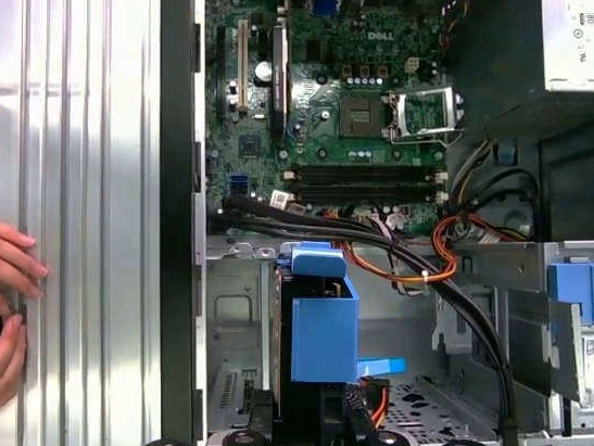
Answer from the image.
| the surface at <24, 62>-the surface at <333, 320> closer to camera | the surface at <333, 320> |
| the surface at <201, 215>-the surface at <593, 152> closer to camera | the surface at <201, 215> |
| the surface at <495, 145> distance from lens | 45 centimetres |
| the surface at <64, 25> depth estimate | 43 centimetres |
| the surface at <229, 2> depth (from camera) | 43 centimetres |
